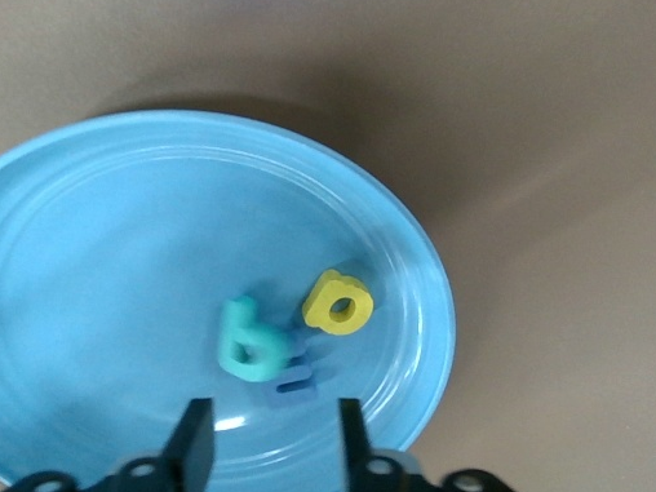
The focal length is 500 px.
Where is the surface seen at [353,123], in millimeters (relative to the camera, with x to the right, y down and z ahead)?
(9, -43, 175)

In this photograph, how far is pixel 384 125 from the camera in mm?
177

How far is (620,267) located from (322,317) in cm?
13.2

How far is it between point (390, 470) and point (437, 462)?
0.549 ft

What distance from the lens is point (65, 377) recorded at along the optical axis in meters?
0.20

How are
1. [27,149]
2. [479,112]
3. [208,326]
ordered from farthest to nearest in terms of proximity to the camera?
1. [208,326]
2. [479,112]
3. [27,149]

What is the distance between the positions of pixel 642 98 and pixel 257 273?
15.6 centimetres

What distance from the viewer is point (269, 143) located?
6.02 inches

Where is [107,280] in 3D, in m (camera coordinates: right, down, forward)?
(-0.084, 0.013, 0.187)

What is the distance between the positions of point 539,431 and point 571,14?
200mm

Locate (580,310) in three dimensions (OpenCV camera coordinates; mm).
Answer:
(113, 29, 229)

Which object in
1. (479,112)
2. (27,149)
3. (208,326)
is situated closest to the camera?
(27,149)

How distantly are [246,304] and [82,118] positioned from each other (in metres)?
0.09

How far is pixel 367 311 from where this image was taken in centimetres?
19.9

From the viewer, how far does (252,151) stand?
0.16 metres

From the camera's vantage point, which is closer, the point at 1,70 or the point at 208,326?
the point at 1,70

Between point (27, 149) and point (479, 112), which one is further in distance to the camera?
point (479, 112)

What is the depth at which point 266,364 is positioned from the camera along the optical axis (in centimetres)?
20.5

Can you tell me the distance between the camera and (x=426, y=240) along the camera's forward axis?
0.17 m

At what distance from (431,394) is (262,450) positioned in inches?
3.35

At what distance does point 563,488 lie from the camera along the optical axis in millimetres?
289

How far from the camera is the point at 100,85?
0.16m

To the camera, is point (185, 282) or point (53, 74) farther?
point (185, 282)
